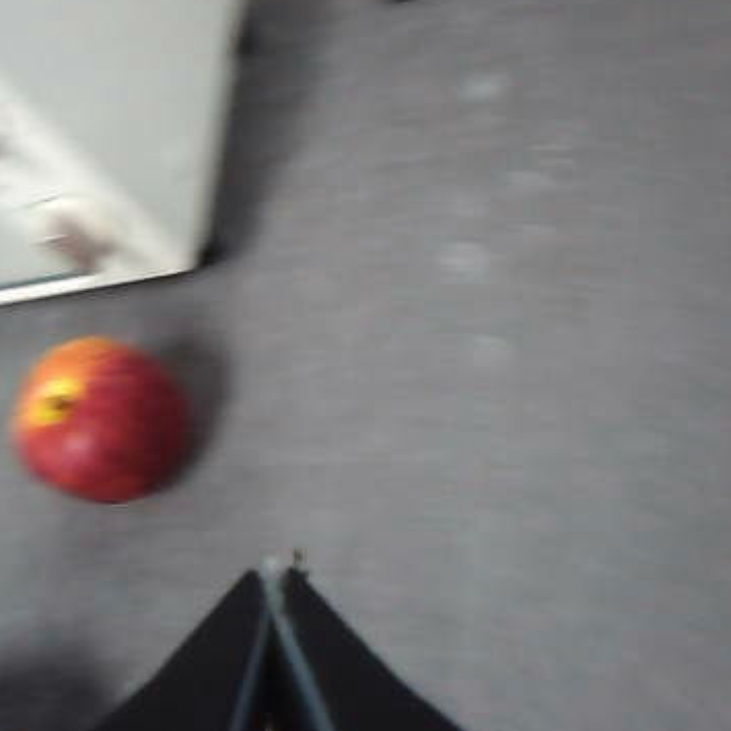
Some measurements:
If this photo were flipped top-to-bottom, on which side of centre would the apple at (101, 421) be: right or left?
left
Measuring sideways from the apple at (101, 421), which edge of the frame, left or right, could a ruler reach only in the longest distance?
right
